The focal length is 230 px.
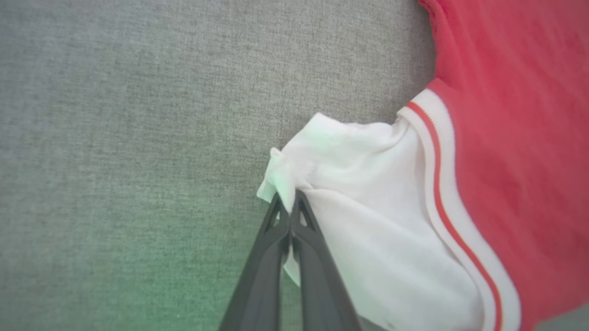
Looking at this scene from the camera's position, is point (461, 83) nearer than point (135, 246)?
No

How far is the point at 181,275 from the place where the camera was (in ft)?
0.308

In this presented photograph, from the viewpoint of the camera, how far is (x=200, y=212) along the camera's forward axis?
3.81 inches

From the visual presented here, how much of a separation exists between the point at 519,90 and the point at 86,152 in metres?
0.227

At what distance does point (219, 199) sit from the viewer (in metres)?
0.099

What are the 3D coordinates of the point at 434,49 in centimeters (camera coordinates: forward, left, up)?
(12.9, -8.2, 6.4)

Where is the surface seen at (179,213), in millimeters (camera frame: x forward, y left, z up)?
(95, 48, -23)

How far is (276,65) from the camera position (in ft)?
0.355

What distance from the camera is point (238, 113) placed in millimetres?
103

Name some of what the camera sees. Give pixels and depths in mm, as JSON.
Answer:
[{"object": "white sleeve", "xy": [368, 221], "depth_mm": 100}]

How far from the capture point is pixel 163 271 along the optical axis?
0.304ft

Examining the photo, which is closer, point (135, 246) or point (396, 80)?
point (135, 246)

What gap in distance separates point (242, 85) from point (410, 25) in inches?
4.07

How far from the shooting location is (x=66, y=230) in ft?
0.287

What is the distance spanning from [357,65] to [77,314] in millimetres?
168

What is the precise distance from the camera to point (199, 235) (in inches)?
3.79

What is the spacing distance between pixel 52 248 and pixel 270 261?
0.094 m
